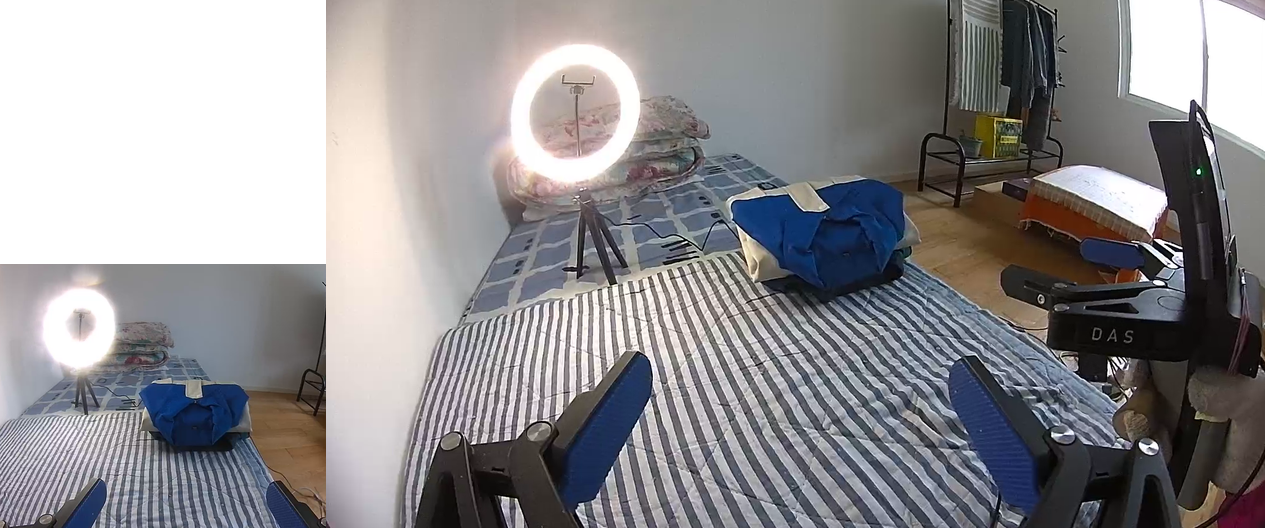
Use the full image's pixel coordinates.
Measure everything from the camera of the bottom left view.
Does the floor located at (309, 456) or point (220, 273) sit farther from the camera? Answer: point (220, 273)
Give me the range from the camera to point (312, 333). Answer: 165.4 cm
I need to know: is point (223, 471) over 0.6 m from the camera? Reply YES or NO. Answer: NO
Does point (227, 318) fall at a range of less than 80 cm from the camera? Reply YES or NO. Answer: NO
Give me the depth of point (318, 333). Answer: 164.2 cm
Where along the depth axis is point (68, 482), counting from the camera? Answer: 41.7 cm
